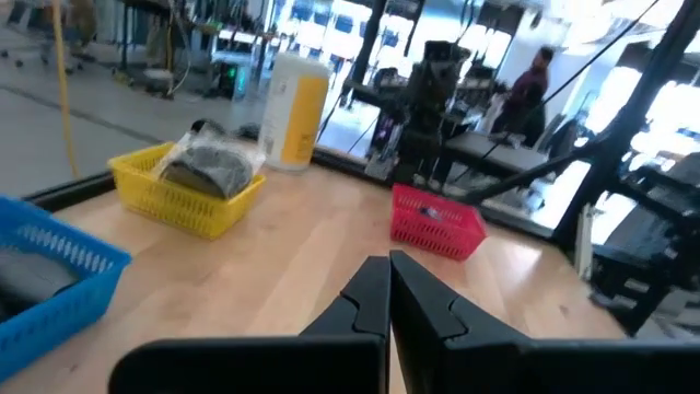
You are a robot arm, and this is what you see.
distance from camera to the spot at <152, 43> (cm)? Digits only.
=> 435.4
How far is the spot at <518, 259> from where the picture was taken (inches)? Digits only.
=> 24.8
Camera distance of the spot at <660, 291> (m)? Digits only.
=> 0.728
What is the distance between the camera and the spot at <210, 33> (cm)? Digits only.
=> 448.6
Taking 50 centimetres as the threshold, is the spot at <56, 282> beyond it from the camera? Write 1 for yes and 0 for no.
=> 0
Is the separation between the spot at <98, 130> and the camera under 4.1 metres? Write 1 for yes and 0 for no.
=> 1
